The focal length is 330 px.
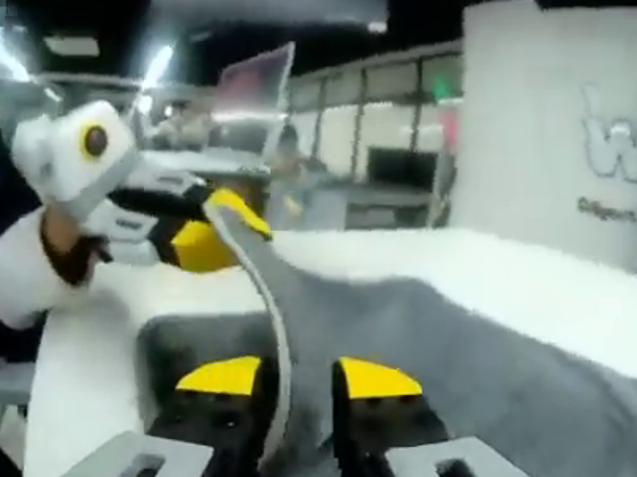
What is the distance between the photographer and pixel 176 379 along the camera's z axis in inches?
7.76

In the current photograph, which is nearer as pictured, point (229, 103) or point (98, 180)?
point (98, 180)

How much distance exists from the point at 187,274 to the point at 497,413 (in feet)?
1.187

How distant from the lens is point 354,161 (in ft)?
15.395

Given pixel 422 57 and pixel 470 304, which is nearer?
pixel 470 304

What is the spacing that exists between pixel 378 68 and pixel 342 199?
286.5cm

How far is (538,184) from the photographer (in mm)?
2253

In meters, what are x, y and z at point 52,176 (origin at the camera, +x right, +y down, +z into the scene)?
(-0.178, -0.038, 0.171)

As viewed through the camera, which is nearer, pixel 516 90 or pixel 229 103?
pixel 229 103

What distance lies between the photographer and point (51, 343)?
187mm

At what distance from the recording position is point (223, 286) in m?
0.375

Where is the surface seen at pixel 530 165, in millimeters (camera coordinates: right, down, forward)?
(1726, -545, 2281)

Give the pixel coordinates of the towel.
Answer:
[508, 400]

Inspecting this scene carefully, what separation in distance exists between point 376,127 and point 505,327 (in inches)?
171.07

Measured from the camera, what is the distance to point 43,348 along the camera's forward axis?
17.8 cm

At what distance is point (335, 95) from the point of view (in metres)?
4.851

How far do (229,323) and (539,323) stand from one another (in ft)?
1.235

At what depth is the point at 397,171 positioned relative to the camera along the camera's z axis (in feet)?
12.155
